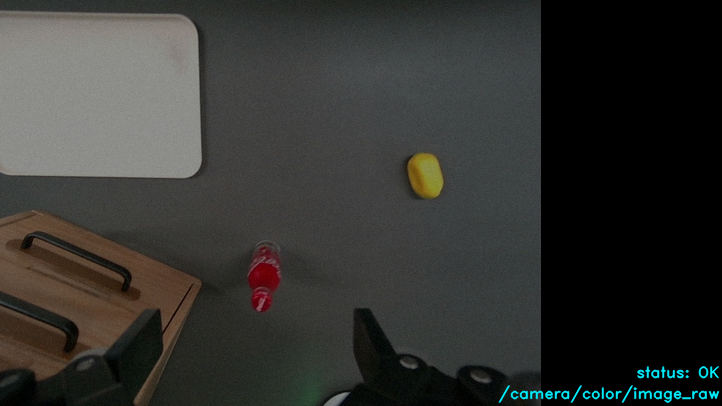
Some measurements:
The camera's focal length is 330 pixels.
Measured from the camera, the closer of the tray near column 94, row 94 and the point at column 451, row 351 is the tray near column 94, row 94.
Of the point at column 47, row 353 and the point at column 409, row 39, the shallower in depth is the point at column 47, row 353.
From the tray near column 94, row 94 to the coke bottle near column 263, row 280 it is 42.7 centimetres.
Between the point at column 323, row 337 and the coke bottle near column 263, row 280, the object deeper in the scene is the point at column 323, row 337.
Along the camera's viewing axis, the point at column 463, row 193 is 59.6 centimetres out.
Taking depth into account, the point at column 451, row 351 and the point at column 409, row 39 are 61.3 centimetres apart.
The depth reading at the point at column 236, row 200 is 59.9 centimetres.
